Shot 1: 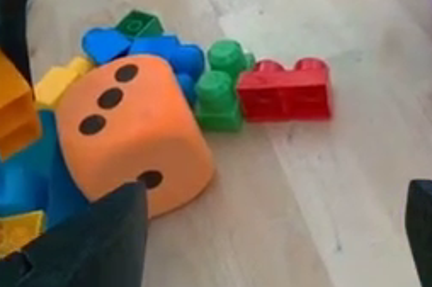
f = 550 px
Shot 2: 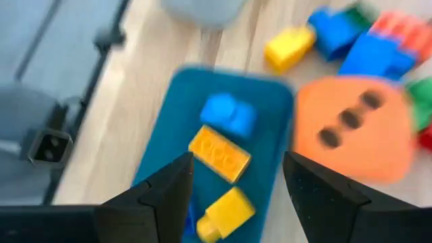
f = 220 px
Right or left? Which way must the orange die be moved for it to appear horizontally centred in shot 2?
left
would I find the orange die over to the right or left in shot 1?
left
